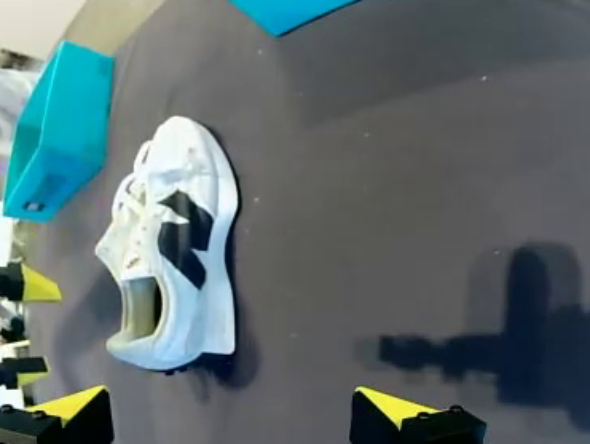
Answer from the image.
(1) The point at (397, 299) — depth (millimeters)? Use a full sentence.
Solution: In this image, the depth of the point at (397, 299) is roughly 255 millimeters.
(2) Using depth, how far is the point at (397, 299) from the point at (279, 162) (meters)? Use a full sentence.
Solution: The vector from the point at (397, 299) to the point at (279, 162) has a length of 0.176 meters.
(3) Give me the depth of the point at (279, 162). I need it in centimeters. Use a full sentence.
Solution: The depth of the point at (279, 162) is 33.9 centimeters.
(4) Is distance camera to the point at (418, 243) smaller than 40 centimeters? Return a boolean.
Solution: true
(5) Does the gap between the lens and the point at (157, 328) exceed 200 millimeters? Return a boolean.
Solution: true
